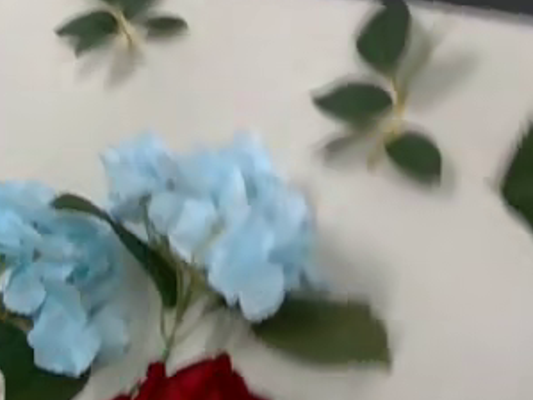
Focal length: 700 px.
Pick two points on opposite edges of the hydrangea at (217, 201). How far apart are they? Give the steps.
Actual span ≈ 12.7 cm
Edges: (138, 139), (312, 275)
Apparent span = √((312 - 138)² + (275 - 139)²) = 221 px
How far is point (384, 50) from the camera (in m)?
0.474
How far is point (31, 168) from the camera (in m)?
0.557
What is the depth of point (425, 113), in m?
0.452
